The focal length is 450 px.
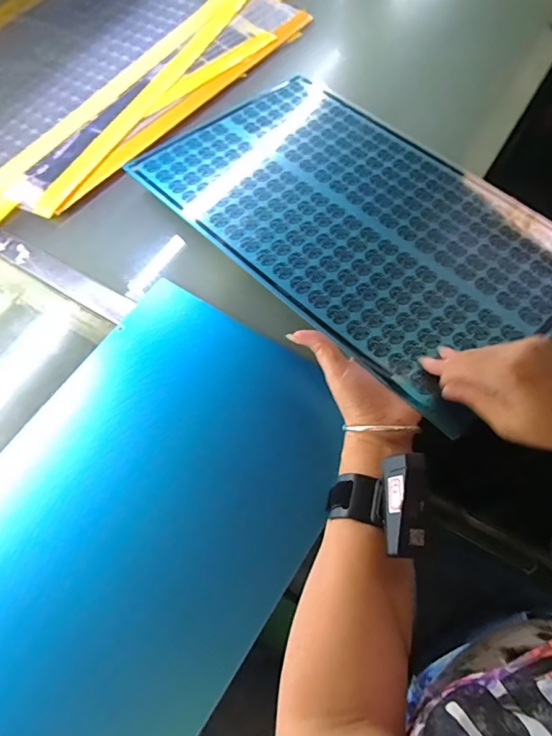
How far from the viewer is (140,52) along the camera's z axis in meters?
0.720

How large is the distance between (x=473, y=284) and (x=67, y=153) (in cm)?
55.5

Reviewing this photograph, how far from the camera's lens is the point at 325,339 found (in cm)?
40.5

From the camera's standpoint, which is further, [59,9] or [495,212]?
[59,9]

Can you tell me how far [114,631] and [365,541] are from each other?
0.237m

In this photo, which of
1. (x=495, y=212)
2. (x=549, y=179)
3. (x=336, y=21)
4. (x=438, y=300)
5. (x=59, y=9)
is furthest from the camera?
(x=549, y=179)

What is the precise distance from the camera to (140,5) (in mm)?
760

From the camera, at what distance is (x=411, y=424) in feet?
1.238

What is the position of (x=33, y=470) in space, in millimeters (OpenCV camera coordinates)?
(-234, 99, 449)

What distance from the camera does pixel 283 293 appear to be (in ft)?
1.534

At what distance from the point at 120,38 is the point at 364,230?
548 mm

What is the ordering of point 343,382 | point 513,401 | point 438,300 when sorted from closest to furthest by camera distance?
point 513,401 → point 343,382 → point 438,300

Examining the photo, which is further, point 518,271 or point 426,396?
point 518,271

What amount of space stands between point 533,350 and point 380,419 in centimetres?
12.9

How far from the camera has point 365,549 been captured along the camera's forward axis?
323mm

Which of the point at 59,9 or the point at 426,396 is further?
the point at 59,9

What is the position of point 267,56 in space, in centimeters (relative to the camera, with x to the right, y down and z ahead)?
(-1.1, -47.7, 69.6)

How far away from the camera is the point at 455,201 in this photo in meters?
0.536

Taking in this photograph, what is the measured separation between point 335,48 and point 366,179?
0.644 m

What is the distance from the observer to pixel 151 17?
74.5 centimetres

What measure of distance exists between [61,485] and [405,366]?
13.60 inches

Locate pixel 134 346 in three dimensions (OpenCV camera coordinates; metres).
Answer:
(-0.154, -0.023, 0.504)

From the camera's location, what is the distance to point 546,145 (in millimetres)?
1295
